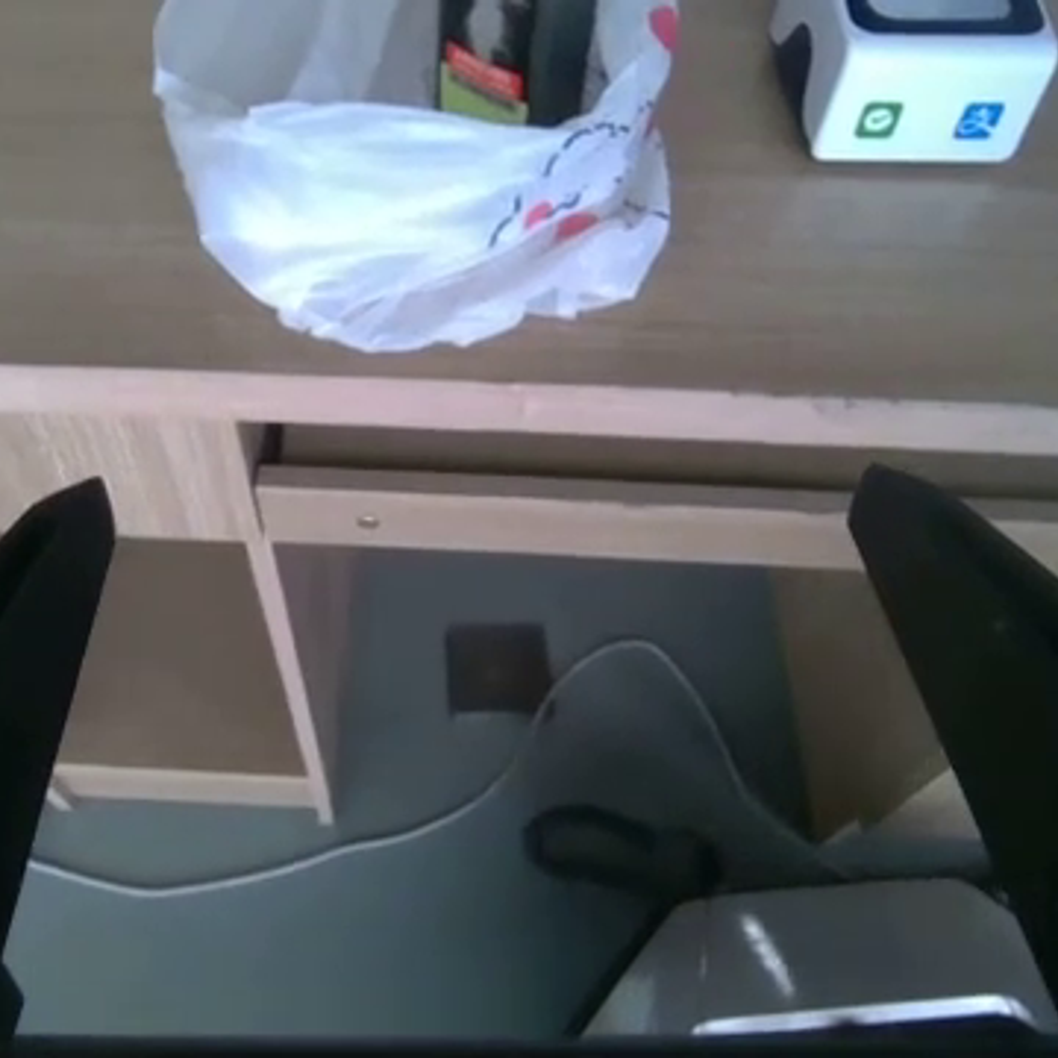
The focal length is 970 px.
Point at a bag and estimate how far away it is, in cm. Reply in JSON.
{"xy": [409, 221], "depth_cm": 34.8}
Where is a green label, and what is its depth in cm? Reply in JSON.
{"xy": [880, 116], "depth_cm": 43.8}
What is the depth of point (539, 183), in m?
0.347
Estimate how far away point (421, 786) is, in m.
1.001
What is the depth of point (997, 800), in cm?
9.9
